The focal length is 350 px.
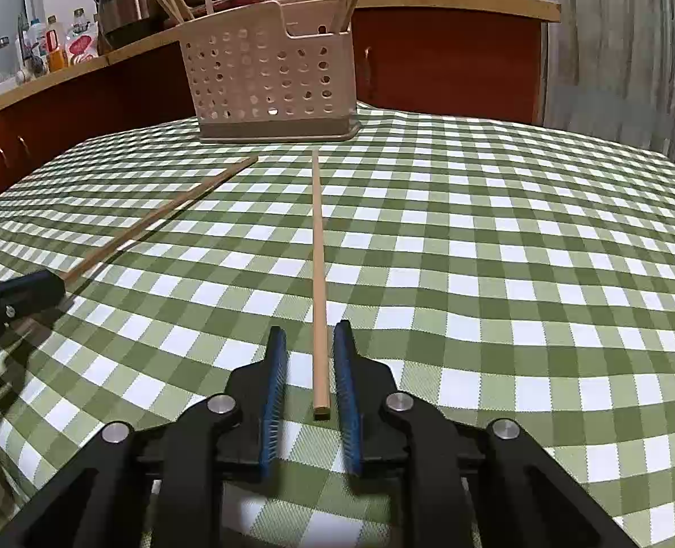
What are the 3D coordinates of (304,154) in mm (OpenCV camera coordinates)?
(-29, -107, 299)

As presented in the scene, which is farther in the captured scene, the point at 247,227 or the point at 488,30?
the point at 488,30

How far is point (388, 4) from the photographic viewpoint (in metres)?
0.483

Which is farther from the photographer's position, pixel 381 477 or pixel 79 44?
pixel 79 44

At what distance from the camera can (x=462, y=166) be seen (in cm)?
26.1

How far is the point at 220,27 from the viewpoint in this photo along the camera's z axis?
0.261 metres

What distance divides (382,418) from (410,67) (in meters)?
0.658

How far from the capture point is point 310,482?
92 mm

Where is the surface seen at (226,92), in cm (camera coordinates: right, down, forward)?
(-11.3, -18.7, 31.3)

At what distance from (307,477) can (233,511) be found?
2.5 cm

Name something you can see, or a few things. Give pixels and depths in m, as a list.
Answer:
- caddy (271,78): 0.291 m
- tabletop (533,294): 0.145 m

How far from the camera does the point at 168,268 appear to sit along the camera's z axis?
0.581 ft

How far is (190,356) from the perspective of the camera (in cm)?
13.3

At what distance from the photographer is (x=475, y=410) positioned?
4.17 inches

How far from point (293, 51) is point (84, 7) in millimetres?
1325

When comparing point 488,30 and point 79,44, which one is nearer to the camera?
point 488,30

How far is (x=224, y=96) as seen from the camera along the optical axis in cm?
31.6

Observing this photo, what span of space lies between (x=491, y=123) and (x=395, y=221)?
250mm
